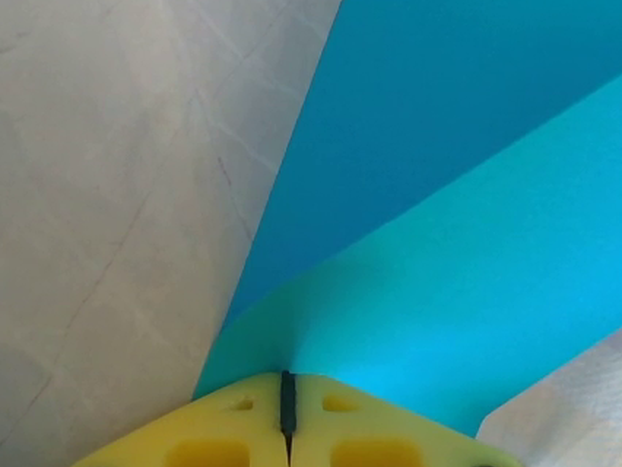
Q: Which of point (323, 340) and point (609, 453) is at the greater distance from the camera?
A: point (609, 453)
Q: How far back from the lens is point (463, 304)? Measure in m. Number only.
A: 0.113
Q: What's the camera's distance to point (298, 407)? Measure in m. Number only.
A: 0.078
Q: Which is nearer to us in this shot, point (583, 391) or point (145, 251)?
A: point (145, 251)
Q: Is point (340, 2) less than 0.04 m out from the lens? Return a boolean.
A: false
